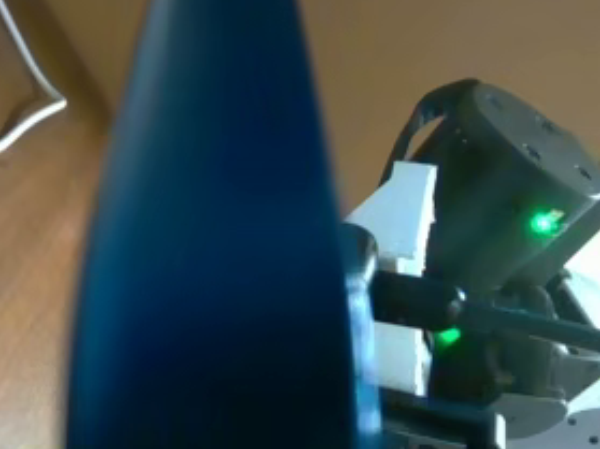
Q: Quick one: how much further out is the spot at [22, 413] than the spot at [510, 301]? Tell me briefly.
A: Close to 16.9 cm.
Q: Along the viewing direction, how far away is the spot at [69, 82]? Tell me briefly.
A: 79.7 cm from the camera.
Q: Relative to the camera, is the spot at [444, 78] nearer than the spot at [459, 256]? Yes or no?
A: no
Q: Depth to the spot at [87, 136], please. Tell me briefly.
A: Somewhere near 77.3 cm.
